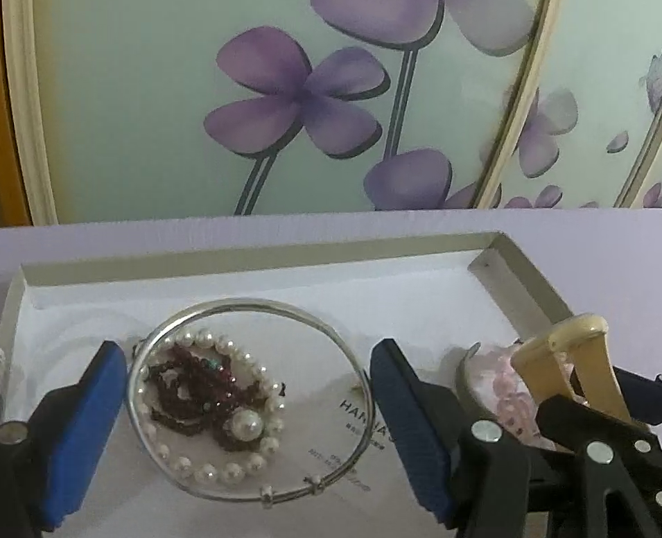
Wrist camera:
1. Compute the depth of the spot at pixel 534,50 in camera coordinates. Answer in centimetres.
64.4cm.
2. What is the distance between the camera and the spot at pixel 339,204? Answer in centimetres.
74.3cm.
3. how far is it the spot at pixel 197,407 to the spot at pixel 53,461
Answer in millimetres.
107mm.
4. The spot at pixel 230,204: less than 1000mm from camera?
Yes.
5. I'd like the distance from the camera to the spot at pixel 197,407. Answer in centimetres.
16.2cm.
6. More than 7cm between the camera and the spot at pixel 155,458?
Yes.
